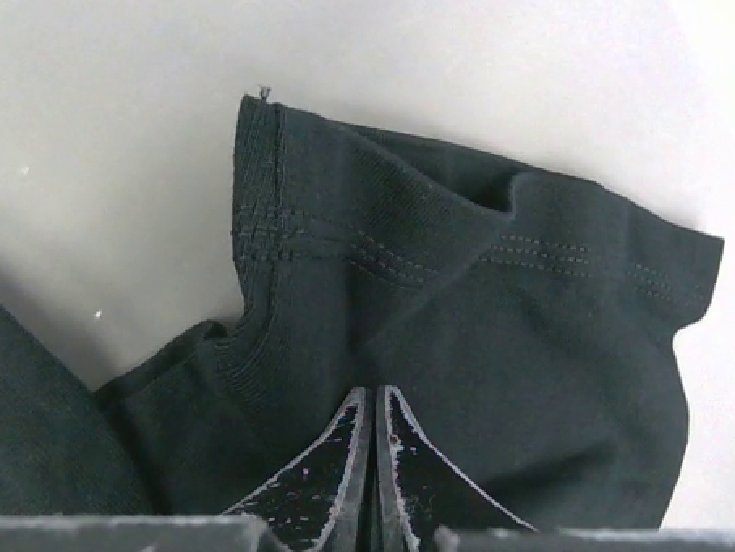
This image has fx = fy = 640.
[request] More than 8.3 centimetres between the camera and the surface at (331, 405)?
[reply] yes
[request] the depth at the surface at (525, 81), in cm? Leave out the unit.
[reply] 16.0
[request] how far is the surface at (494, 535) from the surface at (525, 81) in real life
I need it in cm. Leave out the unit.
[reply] 14.5
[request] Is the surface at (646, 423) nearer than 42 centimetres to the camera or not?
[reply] yes
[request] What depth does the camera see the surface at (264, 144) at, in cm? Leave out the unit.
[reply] 13.0
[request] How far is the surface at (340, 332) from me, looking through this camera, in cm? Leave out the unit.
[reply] 14.4
